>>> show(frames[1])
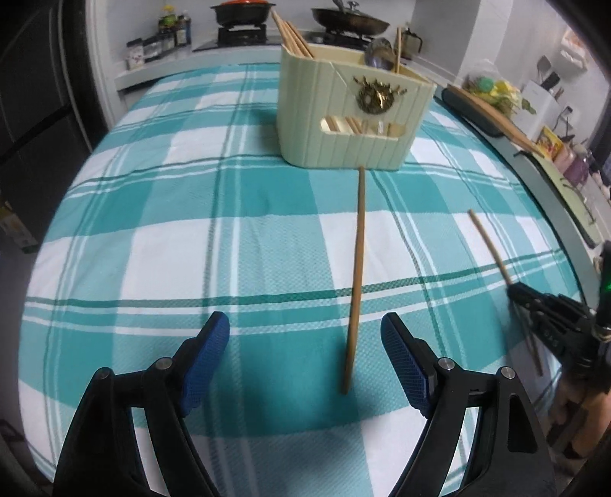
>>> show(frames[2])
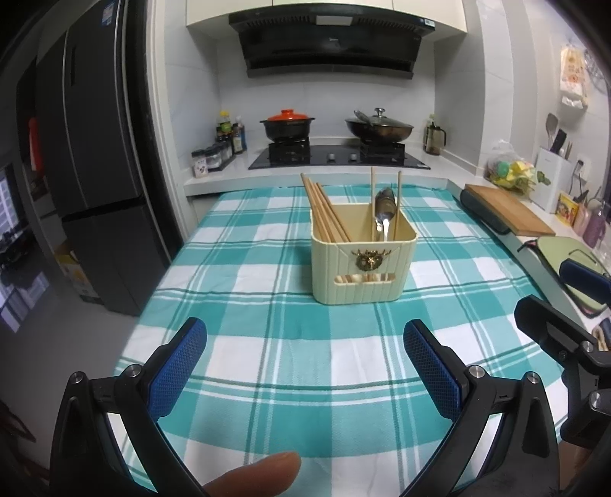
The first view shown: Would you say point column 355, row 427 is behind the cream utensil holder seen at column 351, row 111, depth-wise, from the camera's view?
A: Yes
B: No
B
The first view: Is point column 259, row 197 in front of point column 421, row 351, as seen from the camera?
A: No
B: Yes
A
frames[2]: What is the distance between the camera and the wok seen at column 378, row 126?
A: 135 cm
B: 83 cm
B
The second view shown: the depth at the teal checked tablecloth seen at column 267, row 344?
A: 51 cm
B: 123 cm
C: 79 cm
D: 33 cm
D
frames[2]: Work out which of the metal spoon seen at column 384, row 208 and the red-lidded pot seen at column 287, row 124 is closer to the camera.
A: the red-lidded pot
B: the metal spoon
B
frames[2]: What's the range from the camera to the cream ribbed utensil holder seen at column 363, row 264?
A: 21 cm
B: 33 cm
B
